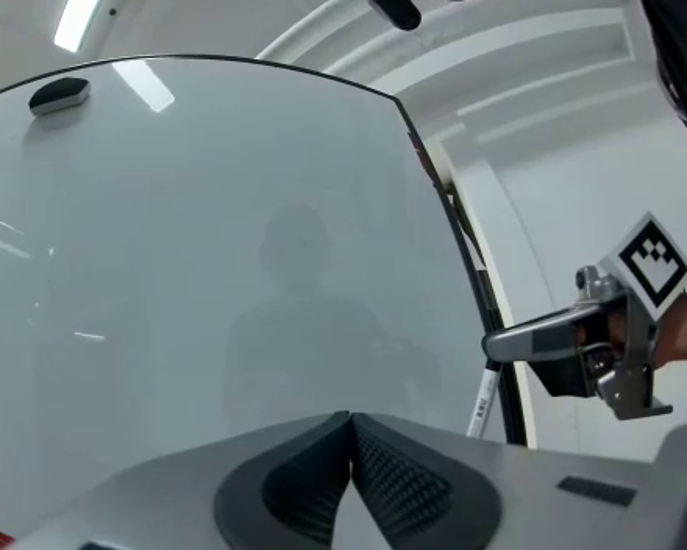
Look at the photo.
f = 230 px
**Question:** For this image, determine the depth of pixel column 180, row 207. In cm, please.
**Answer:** 22.8 centimetres

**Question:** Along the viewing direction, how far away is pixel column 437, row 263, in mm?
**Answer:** 330 millimetres

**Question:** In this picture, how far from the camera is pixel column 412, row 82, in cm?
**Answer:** 76.5 centimetres

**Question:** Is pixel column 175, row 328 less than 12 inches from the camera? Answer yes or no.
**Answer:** Yes

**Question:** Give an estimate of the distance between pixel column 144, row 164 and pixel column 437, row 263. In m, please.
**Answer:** 0.414 metres

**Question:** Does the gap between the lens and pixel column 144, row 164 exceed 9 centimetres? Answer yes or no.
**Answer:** Yes

